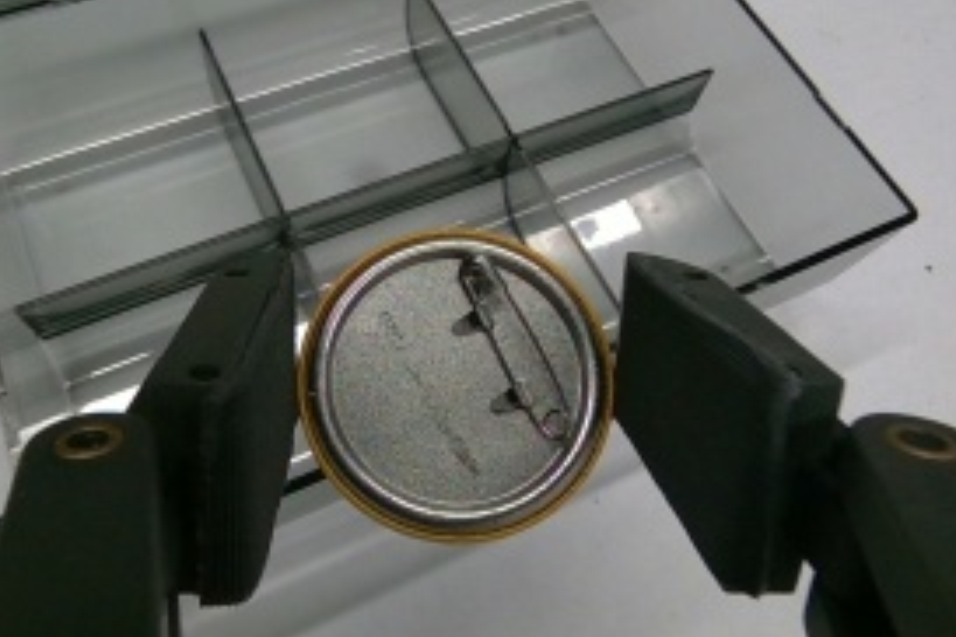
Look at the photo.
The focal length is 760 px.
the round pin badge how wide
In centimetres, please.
Approximately 4.0 centimeters.
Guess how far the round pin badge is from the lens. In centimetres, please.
Approximately 9.8 centimeters.
